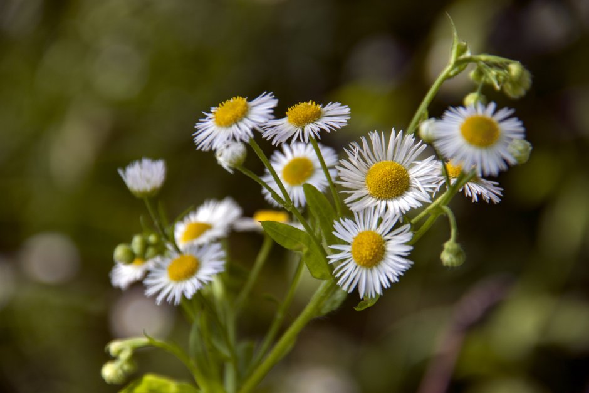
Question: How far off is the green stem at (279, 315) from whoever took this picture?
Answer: 16.5 cm.

